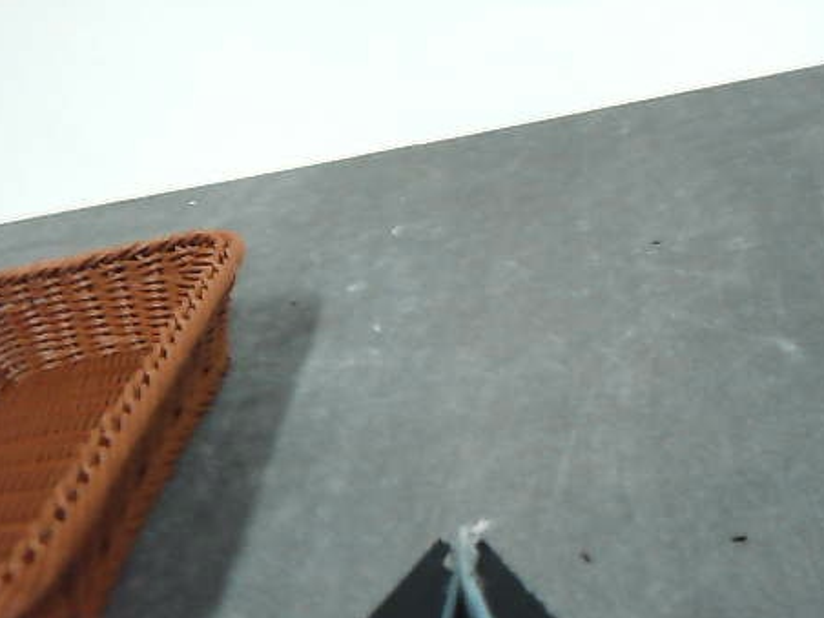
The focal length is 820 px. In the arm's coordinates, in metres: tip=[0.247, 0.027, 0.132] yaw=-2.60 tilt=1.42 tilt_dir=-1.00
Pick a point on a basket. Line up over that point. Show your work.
Basket: pixel (39, 438)
Going straight down, the gripper lands: below the picture
Offset right in the picture ≈ -0.241 m
Offset up in the picture ≈ 0.250 m
Picture right, in the arm's axes = (cos(yaw), sin(yaw)) = (cos(-2.60), sin(-2.60)) = (-0.857, -0.516)
Picture up, in the arm's axes = (-sin(yaw), cos(yaw)) = (0.516, -0.857)
Move = offset right × picture right + offset up × picture up = -0.241 × (-0.857, -0.516) + 0.250 × (0.516, -0.857) = (0.336, -0.090) m
Goal = tip + move = (0.247, 0.027) + (0.336, -0.090) = (0.583, -0.063) m
Length of the move = √(0.336² + (-0.090)²) = 0.348 m
Already lined up (within 0.02 m)? 0.348 ≥ 0.02, so no
